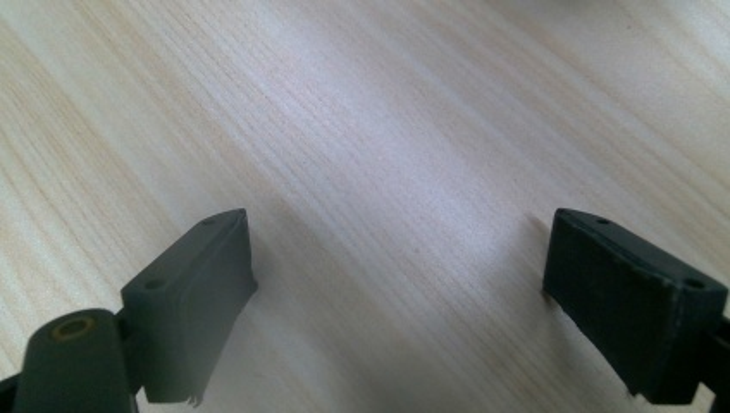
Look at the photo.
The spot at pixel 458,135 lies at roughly 11 centimeters from the camera.
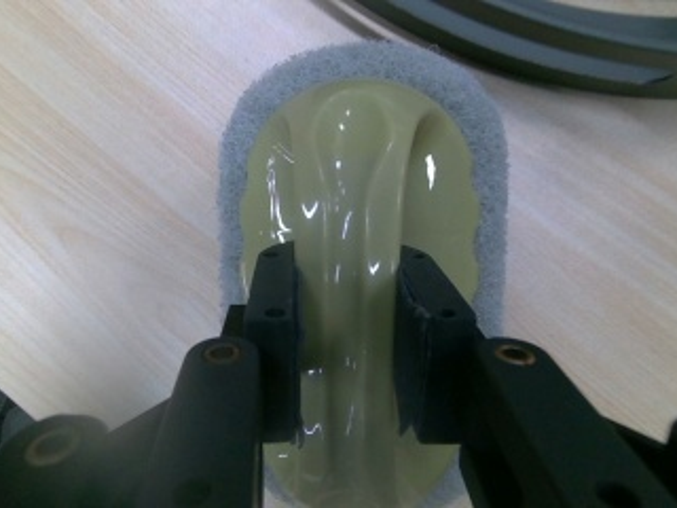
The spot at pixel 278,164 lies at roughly 11 centimeters from the camera.
